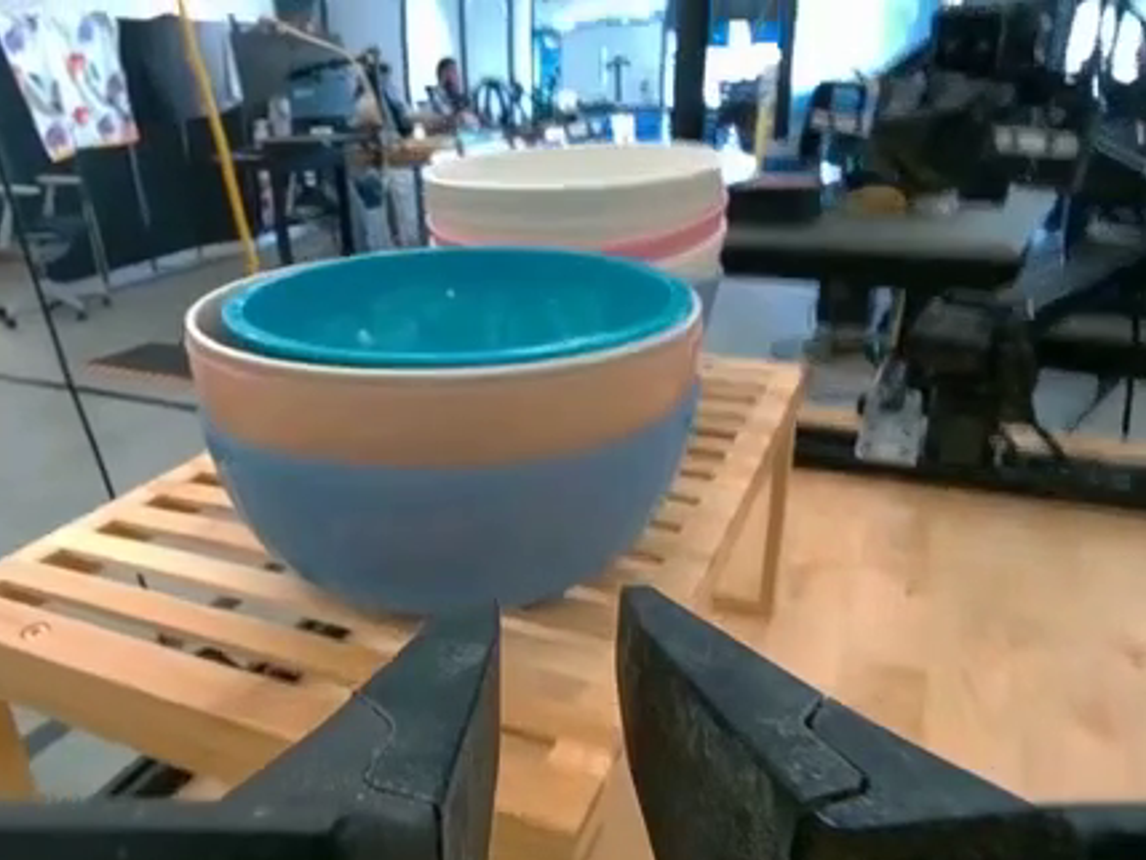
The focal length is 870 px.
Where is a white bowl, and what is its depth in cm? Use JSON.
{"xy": [559, 196], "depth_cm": 36.5}
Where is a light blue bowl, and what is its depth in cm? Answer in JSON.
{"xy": [452, 305], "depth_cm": 34.9}
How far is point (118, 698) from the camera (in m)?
0.265
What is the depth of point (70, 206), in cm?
533.6
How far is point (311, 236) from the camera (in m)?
5.196
